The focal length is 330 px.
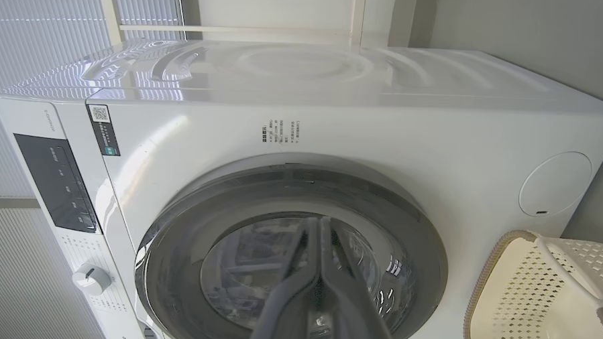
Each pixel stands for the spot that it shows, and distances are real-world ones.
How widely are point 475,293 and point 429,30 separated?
76.8 cm

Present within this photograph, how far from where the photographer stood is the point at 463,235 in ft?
1.564

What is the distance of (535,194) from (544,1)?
14.15 inches

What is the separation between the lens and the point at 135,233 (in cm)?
47.2

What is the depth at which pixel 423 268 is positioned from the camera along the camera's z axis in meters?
0.456

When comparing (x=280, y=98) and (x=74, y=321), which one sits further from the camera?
(x=74, y=321)

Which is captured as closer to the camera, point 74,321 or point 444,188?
point 444,188

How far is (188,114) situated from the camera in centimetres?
38.5

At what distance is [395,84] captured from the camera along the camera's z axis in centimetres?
47.6

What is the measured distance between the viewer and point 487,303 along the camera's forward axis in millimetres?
533

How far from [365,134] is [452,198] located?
161 millimetres

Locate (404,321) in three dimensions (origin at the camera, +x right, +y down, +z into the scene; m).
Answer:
(0.171, 0.253, 0.530)

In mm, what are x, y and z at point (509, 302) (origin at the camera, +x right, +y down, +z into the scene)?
(348, 223, 525)

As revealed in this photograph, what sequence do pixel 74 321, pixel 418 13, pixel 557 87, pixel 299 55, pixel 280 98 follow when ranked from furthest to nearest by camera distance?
pixel 74 321, pixel 418 13, pixel 299 55, pixel 557 87, pixel 280 98

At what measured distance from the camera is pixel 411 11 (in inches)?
38.17

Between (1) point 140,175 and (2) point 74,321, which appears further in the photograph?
(2) point 74,321

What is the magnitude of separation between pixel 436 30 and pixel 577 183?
0.675 m

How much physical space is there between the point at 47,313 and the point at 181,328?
1.771 meters

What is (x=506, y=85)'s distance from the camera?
0.477 meters

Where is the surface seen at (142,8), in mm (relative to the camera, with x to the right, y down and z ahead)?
(-532, -542, 1103)

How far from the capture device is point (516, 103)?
40.8 centimetres

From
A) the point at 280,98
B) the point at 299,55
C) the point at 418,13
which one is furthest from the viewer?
the point at 418,13

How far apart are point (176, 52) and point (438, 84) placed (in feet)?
1.590
